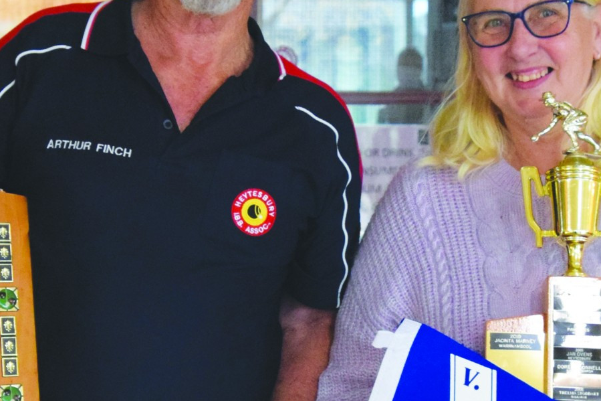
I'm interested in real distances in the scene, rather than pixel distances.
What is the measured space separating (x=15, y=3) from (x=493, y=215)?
21713 mm

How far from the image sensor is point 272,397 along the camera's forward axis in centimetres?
179

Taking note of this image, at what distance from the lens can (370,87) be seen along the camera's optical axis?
3.98m

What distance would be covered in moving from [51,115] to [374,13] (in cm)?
234

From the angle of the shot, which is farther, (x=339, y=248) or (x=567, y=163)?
(x=339, y=248)

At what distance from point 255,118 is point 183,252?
0.24m

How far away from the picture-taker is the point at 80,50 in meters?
1.80

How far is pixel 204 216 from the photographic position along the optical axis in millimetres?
1730

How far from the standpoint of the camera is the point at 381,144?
3.97 metres

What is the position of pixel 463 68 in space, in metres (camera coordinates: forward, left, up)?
(1.79, -0.24, 0.19)

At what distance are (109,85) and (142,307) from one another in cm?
33

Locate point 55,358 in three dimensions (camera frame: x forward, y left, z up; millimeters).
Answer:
(1719, 349, -224)

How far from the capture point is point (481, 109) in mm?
1750

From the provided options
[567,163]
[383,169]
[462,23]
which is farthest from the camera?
[383,169]

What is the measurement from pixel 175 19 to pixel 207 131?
174 mm

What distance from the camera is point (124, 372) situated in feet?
5.55

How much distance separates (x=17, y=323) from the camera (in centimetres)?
164

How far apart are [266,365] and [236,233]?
0.21m

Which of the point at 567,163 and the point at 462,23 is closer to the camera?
the point at 567,163

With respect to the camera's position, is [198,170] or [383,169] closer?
[198,170]

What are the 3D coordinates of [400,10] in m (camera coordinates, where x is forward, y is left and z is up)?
(3.97, -0.33, 0.62)

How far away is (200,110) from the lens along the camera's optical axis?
177 centimetres

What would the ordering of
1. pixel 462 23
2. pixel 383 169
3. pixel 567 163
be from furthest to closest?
pixel 383 169 → pixel 462 23 → pixel 567 163
